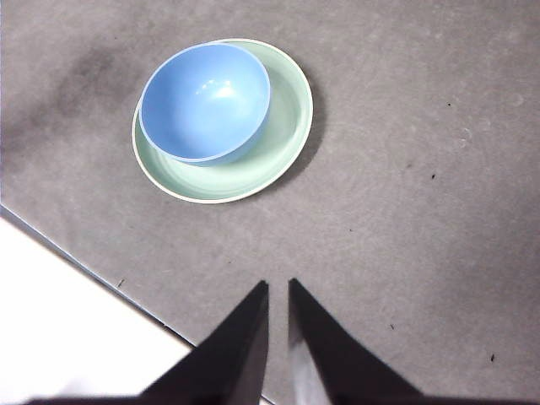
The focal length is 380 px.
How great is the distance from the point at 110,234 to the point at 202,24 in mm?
287

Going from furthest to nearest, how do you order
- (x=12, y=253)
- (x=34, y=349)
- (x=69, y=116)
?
1. (x=69, y=116)
2. (x=12, y=253)
3. (x=34, y=349)

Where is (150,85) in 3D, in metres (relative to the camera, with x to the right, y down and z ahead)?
(-0.129, -0.119, 0.392)

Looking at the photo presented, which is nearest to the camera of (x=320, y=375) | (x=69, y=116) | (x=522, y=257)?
(x=320, y=375)

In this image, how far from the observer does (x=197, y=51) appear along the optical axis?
40.0cm

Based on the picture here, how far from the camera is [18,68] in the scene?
520mm

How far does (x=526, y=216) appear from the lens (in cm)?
34.8

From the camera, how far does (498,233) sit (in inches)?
13.68

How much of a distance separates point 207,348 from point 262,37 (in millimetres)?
451

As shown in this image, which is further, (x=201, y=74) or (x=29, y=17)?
(x=29, y=17)

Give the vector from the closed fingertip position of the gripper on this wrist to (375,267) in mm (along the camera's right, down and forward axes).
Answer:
(91, 32, 233)

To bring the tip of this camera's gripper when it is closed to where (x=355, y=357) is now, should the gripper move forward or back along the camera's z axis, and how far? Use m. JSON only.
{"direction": "back", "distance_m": 0.046}

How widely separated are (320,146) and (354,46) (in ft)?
0.430

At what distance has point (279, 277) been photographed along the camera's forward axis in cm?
36.8

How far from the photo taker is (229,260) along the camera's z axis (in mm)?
382

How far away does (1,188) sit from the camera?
1.503ft

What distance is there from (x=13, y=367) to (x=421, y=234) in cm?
42.5

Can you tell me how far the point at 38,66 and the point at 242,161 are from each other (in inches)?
13.21

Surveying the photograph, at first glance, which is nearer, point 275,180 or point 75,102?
point 275,180

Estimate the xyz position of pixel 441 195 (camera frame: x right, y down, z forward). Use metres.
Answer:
(0.158, -0.006, 0.367)

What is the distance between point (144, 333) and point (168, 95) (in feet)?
0.806

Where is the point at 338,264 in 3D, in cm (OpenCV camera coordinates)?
(5.9, 6.0, 36.2)

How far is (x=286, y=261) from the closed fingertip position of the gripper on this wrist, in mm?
250

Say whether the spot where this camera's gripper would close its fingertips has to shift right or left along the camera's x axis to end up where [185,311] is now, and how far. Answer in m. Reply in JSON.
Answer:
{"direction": "left", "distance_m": 0.090}

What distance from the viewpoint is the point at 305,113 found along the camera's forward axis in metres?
0.400

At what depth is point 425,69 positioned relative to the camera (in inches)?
16.28

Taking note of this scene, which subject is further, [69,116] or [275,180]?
[69,116]
